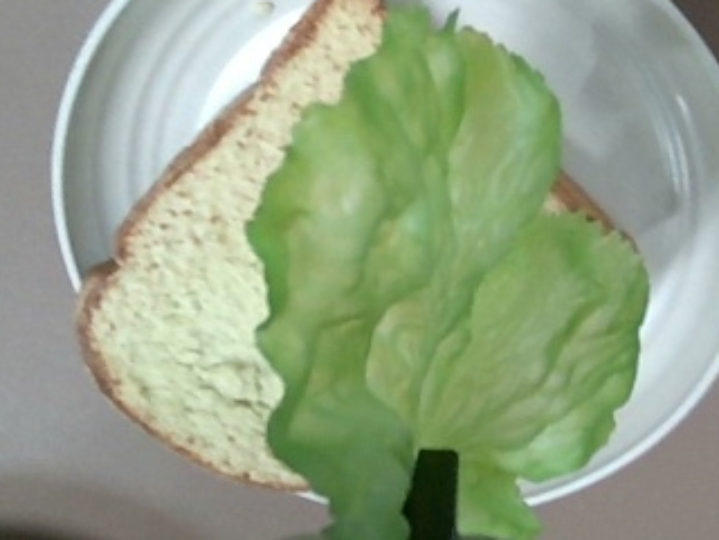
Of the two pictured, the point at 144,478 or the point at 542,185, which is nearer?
the point at 542,185

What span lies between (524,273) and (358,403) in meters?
0.041

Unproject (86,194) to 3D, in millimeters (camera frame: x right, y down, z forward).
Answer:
(-77, -22, 259)

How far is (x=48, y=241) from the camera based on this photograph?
303mm

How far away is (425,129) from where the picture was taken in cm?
14.3

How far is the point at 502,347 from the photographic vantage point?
155mm

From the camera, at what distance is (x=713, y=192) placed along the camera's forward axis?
0.744 ft

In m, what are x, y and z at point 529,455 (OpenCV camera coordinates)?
(0.031, 0.033, 0.158)

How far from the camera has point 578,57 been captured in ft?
0.727

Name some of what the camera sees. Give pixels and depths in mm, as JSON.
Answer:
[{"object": "bread", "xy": [194, 307], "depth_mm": 243}, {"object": "plate", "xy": [688, 115], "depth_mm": 220}, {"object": "ruffled green lettuce leaf", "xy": [441, 273], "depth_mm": 144}]

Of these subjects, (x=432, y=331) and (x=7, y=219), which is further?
(x=7, y=219)

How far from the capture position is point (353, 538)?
0.423ft

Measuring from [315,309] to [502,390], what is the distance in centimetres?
4.0

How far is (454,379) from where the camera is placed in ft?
0.501

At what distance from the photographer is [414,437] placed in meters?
0.145

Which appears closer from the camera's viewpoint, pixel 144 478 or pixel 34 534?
pixel 144 478

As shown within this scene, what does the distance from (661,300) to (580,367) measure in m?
0.105

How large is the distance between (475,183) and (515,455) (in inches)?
1.95
